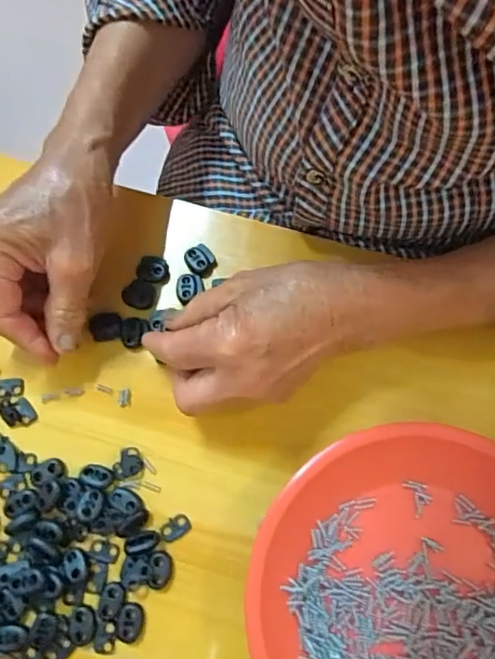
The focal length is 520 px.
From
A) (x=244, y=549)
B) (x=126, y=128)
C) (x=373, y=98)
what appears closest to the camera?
(x=373, y=98)

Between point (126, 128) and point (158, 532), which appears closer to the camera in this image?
point (158, 532)

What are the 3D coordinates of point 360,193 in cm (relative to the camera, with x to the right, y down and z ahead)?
(6.7, -8.0, 30.3)

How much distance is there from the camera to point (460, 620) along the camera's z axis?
0.29m

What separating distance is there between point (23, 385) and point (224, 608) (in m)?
0.20

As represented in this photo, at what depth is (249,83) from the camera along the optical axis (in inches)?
13.24

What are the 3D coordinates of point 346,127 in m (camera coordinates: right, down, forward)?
(0.057, -0.113, 0.293)

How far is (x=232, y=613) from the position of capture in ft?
1.00

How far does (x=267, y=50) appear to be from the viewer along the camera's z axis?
12.61 inches

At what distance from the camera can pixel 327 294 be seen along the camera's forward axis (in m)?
0.28

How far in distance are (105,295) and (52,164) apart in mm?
92

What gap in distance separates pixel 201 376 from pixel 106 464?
0.313ft

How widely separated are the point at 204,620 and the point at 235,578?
2.9cm

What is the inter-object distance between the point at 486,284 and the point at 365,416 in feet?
0.36

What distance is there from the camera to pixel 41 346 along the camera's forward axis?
0.33m

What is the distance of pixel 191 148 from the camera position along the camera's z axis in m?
0.45

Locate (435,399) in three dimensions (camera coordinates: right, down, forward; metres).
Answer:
(0.121, 0.045, 0.320)

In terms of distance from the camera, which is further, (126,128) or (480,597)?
(126,128)

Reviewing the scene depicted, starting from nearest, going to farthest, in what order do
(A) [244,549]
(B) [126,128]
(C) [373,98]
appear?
(C) [373,98], (A) [244,549], (B) [126,128]

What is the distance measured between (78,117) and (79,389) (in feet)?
0.56

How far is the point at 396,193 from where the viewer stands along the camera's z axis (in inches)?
12.06

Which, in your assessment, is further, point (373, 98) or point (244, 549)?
point (244, 549)

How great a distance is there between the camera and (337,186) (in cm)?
31.9
